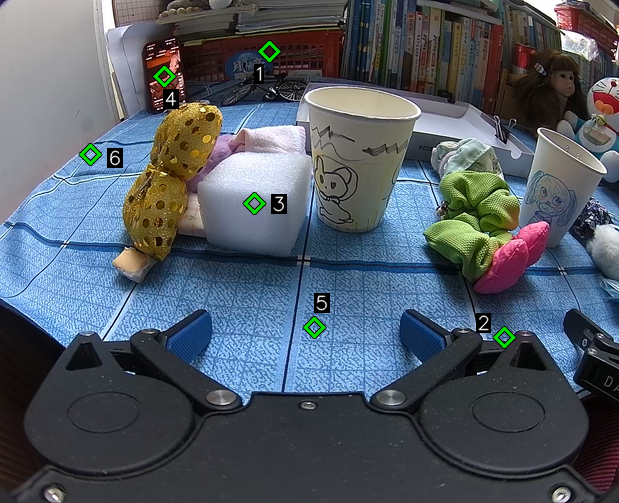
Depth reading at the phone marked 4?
~46.2 centimeters.

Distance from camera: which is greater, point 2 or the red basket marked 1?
The red basket marked 1.

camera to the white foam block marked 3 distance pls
~16.3 centimeters.

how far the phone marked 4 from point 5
~57.6 centimeters.

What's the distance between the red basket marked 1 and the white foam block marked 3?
~49.6 centimeters.

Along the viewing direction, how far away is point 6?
~32.4 centimeters.

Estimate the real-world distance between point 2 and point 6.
~51.6 centimeters.

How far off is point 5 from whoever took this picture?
~15.1 centimeters.

